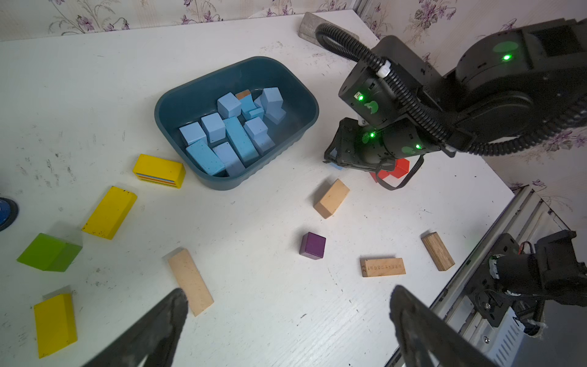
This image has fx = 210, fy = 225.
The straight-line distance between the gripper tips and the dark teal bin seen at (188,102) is 33.7 centimetres.
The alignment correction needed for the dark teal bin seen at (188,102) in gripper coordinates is 16.5 centimetres left and 4.2 centimetres up.
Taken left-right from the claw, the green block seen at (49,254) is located 26.1 centimetres left.
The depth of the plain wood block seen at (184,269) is 26.4 centimetres.
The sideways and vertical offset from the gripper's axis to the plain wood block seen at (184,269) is 13.5 centimetres left and 12.6 centimetres down.
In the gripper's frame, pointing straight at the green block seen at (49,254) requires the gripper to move down.
